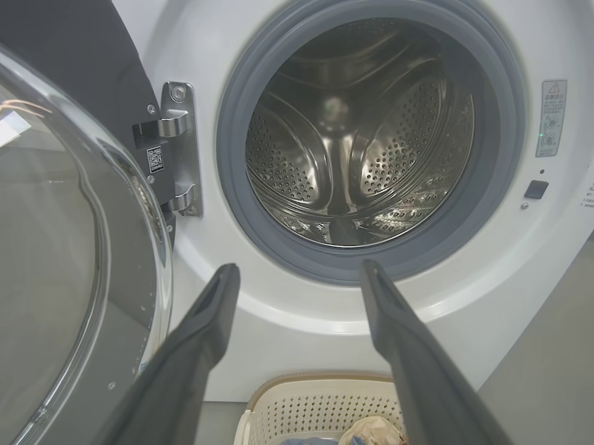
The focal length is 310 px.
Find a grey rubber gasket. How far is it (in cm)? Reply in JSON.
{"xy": [325, 263], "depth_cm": 41.2}
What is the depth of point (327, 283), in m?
0.416
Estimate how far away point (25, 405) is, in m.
0.191
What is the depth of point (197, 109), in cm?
29.0
